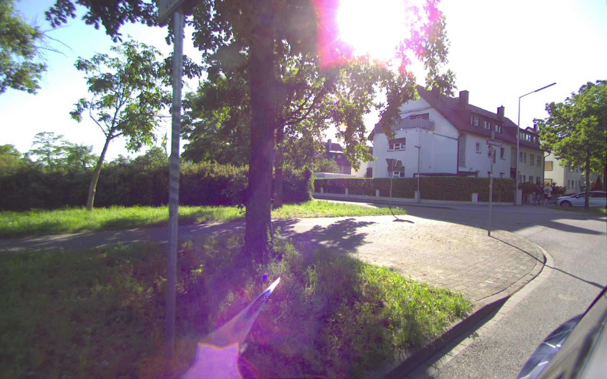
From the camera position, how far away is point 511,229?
33.3 ft

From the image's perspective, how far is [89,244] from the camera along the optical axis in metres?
5.59

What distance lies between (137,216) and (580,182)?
70.0 meters

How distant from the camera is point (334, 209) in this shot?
14.8m

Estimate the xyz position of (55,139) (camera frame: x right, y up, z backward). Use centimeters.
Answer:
(-5812, 1064, -7486)

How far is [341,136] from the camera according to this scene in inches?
645

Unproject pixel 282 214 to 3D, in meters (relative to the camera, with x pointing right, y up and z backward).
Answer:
(-0.61, -1.02, -11.63)

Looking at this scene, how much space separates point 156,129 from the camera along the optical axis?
10.9m

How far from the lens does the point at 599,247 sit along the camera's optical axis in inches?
311

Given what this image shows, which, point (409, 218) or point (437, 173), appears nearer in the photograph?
point (409, 218)

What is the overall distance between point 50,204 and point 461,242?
17.5 meters

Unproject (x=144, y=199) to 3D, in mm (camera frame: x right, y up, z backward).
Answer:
(-7990, -663, -16156)

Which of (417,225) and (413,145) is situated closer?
(417,225)

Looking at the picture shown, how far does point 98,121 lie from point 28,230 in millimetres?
5509

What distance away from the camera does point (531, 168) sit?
40.7 meters

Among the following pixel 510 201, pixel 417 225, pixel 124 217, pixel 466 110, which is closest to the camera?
pixel 124 217

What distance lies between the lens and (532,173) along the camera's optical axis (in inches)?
1610

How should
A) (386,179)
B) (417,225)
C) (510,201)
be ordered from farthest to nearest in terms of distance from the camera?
(386,179) → (510,201) → (417,225)

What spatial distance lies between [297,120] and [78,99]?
8.09m

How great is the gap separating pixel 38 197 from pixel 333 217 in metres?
13.7

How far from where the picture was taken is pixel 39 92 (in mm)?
10153

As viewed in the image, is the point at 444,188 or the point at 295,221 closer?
the point at 295,221

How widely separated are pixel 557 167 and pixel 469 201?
129ft
